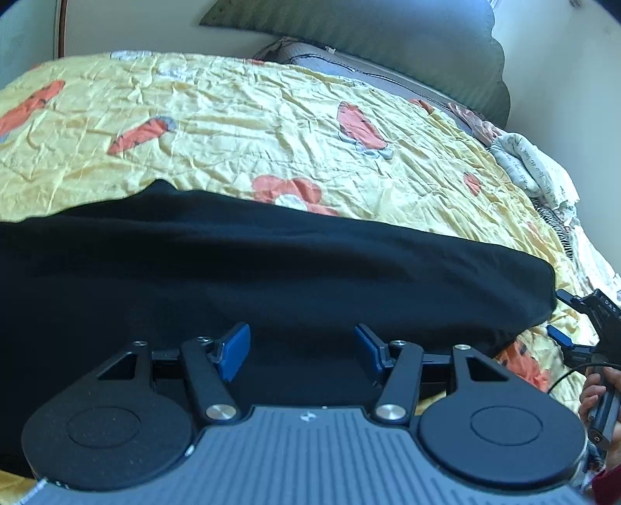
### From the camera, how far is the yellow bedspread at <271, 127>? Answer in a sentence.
Relative to the camera, the yellow bedspread at <271, 127> sits at a depth of 367 millimeters.

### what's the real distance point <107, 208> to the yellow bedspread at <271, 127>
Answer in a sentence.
As the crow flies, point <107, 208> to the yellow bedspread at <271, 127> is 256 millimeters.

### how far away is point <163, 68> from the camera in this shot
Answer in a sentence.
The camera sees point <163, 68> at a depth of 416 millimeters.

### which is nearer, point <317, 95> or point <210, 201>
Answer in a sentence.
Between point <317, 95> and point <210, 201>, the one more in the foreground is point <210, 201>.

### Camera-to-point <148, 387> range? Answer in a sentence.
Point <148, 387> lies at roughly 66 millimeters from the camera.

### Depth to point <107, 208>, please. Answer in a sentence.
From where the picture was taken, point <107, 208> is about 182 millimeters away.

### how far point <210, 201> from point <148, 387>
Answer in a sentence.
The distance separating point <210, 201> and point <148, 387> is roughly 180 millimeters.

